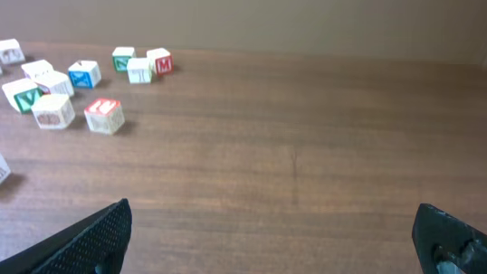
Which way is the pale wooden cube near (x=103, y=112) from the fingertips, left or right, and how far (cm)? left by 20.0
How far ahead along the tool axis is the pale wooden cube near (x=103, y=112) from the TCP (cm)? Leave out the unit. 23.8
